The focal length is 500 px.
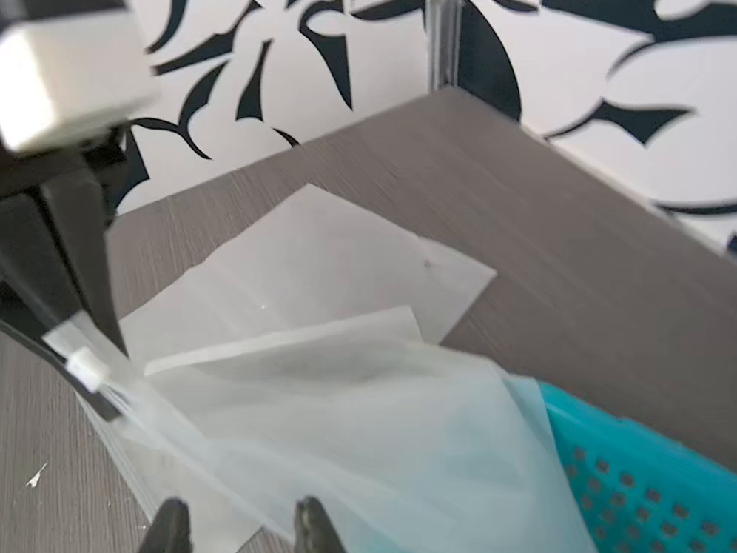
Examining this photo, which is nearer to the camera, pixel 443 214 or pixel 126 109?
pixel 126 109

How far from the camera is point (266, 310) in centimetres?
47.7

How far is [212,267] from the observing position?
0.521m

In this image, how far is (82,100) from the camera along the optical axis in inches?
3.85

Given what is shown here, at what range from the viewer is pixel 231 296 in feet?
1.617

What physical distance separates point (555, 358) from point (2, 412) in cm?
48.6

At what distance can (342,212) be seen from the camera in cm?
56.7

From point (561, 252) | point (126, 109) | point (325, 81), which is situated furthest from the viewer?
point (325, 81)

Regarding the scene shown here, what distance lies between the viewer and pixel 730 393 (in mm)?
414

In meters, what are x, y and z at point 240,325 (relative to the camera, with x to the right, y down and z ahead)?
(-0.126, 0.044, 0.468)

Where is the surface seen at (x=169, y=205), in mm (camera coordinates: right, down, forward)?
(-262, -86, 608)

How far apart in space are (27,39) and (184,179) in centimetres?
64.7

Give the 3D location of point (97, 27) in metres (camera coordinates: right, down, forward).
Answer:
(-0.062, -0.054, 0.100)

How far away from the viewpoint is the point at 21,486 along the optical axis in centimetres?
37.0

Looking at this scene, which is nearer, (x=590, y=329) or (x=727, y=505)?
(x=727, y=505)

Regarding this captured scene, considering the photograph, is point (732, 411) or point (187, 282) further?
point (187, 282)

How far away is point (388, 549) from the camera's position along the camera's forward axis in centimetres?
23.3

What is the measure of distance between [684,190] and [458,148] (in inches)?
8.47

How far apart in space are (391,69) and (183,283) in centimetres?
45.0

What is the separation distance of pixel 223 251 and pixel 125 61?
17.46 inches

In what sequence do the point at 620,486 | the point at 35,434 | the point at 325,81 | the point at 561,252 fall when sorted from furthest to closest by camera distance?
the point at 325,81
the point at 561,252
the point at 35,434
the point at 620,486

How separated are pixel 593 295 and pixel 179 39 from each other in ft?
1.726

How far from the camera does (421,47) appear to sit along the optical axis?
2.488 feet
